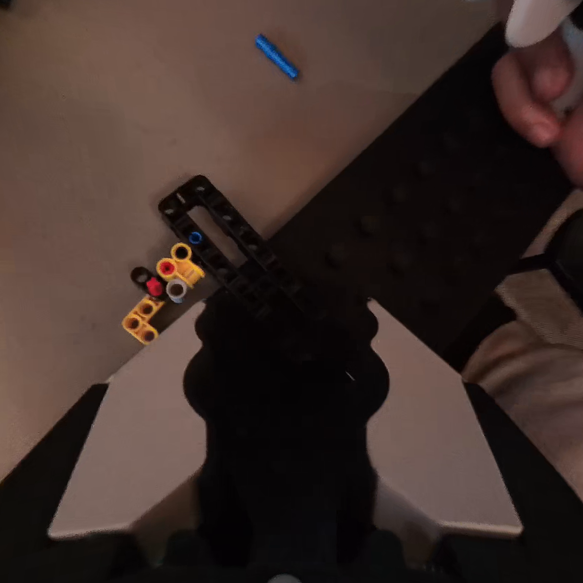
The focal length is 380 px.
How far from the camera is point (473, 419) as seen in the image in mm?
79

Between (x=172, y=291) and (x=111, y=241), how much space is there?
0.114 feet

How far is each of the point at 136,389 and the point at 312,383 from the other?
8.7cm

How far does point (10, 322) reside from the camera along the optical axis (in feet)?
0.485

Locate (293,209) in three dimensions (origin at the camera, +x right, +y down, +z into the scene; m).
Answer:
(0.001, -0.039, 0.191)

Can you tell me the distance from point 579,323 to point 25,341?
370 mm

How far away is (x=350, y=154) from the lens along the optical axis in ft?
0.674

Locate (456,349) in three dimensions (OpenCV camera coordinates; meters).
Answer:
(0.122, 0.044, 0.278)

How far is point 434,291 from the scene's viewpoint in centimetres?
18.5

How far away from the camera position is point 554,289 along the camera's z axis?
107.7 centimetres

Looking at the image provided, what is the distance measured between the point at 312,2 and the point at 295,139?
0.072m

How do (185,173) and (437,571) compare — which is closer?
(437,571)

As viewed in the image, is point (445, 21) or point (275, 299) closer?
point (275, 299)

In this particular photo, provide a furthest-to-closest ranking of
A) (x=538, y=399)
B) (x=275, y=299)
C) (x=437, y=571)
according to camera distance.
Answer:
1. (x=538, y=399)
2. (x=275, y=299)
3. (x=437, y=571)

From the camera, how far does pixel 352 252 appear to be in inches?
6.91

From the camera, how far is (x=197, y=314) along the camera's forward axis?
118 mm

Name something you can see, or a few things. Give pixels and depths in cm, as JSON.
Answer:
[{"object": "black chair", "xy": [403, 215], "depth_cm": 18.6}, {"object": "loose blue pin", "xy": [276, 56], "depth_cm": 19.3}]

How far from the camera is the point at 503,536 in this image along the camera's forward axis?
0.057 meters
